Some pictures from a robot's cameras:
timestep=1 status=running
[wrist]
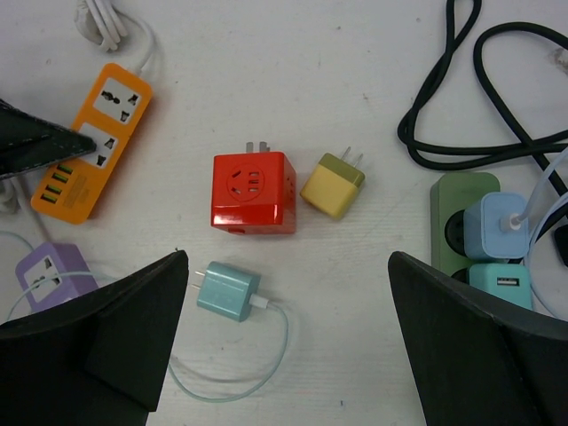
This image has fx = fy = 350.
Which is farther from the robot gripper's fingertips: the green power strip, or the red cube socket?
The green power strip
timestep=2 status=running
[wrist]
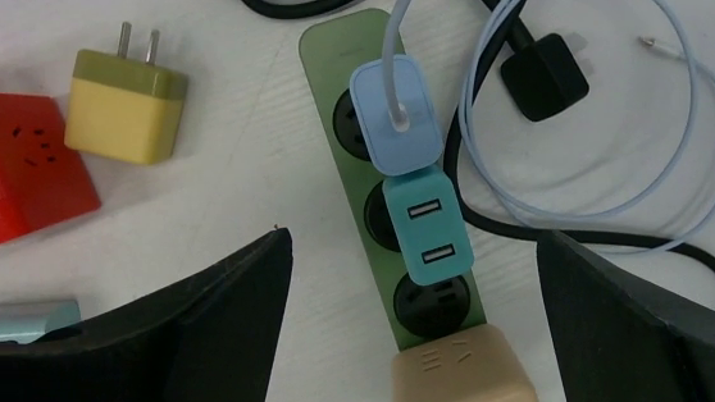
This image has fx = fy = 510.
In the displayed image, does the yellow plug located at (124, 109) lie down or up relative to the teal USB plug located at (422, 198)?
Up
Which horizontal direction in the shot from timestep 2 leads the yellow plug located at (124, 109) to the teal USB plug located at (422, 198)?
Right
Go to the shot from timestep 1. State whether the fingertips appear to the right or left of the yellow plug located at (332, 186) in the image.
Left
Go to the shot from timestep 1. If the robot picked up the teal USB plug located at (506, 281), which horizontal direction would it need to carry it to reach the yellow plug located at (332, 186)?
Left
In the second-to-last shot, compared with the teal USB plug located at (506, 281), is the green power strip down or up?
Up
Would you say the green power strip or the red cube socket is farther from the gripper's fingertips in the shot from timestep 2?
The red cube socket
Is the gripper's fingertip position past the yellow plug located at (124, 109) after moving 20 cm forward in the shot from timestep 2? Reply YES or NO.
YES
